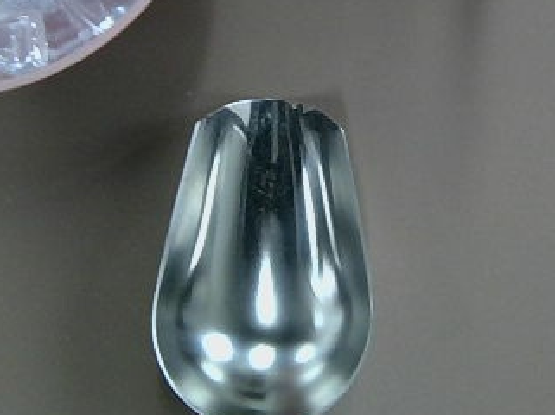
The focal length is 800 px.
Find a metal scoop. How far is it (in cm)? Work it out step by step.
Position in the image: (263, 308)
Opposite edges: (158, 285), (369, 331)
Size in the image = √((369 − 158)² + (331 − 285)²) = 216 px
Physical size ≈ 9.7 cm
Depth = focal length × physical size ÷ size in the image = 800 × 9.7 ÷ 216 = 35.9 cm
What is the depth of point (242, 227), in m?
0.365
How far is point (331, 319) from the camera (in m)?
0.365
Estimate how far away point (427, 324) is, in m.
0.402
